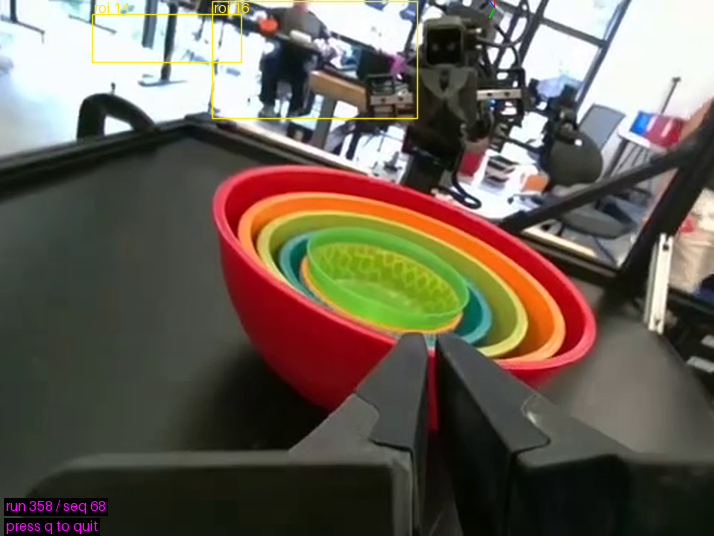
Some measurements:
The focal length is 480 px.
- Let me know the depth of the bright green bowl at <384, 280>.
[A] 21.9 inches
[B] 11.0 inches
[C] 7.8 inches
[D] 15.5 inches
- [D] 15.5 inches
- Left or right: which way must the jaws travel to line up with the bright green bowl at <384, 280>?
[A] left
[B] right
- [A] left
